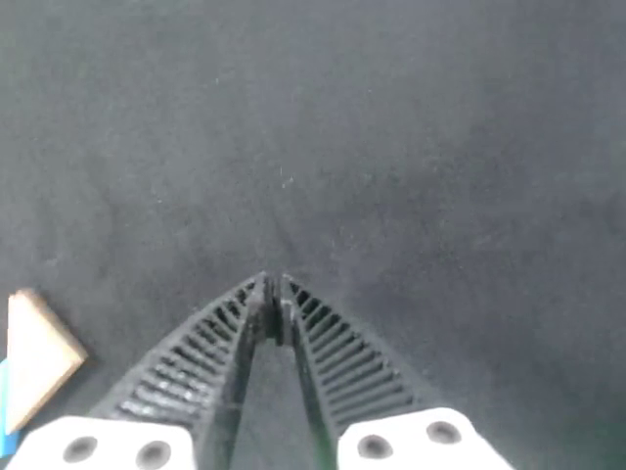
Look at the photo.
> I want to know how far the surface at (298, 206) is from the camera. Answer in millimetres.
161 millimetres from the camera.
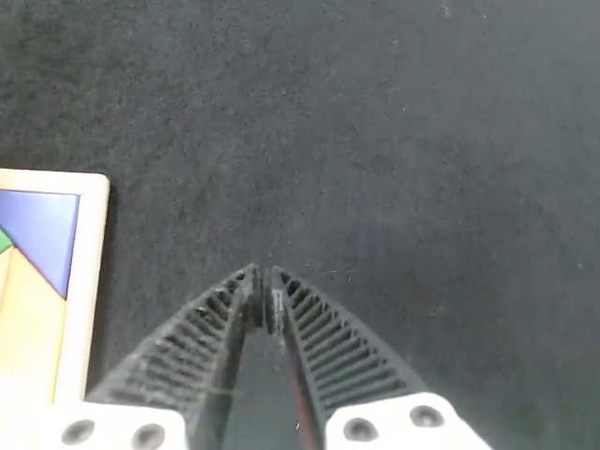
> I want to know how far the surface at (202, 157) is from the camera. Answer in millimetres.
224 millimetres from the camera.
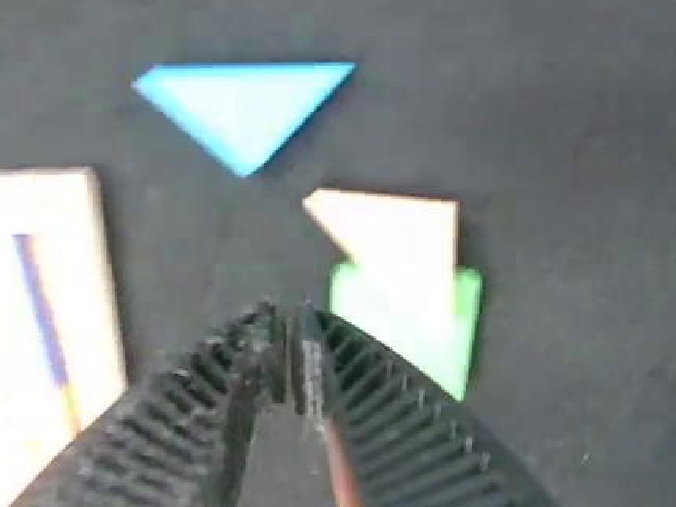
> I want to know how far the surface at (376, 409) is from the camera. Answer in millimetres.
102 millimetres from the camera.
